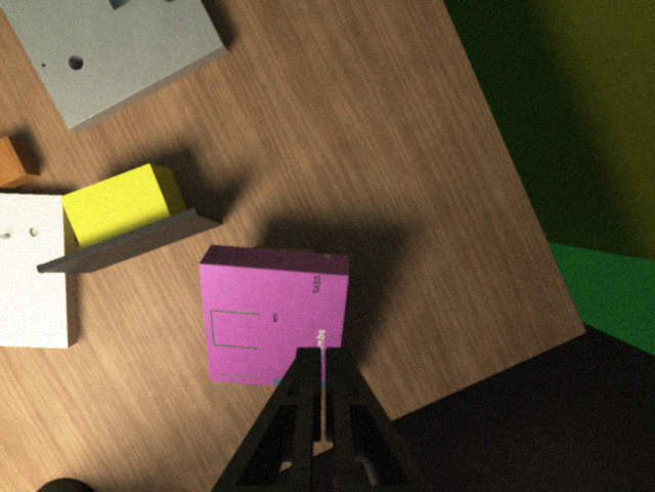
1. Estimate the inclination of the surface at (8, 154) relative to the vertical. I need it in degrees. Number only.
89
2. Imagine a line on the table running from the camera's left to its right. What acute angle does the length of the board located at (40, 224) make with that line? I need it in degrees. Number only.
88
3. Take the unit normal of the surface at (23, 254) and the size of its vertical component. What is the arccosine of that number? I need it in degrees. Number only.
0
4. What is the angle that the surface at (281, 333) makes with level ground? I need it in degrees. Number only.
22
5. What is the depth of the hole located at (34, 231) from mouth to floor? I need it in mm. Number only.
4
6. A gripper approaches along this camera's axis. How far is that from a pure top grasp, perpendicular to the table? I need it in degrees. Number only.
6
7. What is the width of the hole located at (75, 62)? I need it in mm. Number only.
15
